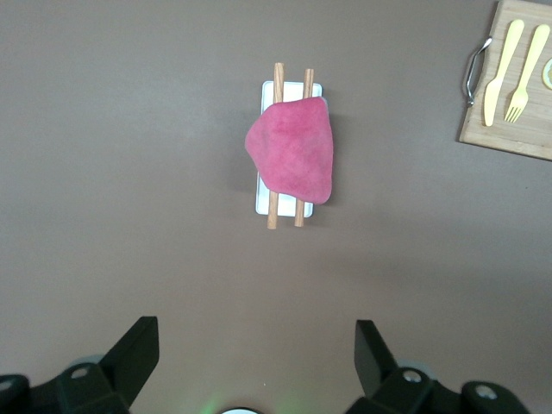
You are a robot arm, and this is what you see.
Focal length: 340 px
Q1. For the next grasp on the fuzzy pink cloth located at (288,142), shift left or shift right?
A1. Right

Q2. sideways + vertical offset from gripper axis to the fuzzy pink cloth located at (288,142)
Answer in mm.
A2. Right 24 millimeters; up 132 millimeters

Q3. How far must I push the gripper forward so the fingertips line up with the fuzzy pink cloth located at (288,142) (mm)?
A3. 331 millimeters

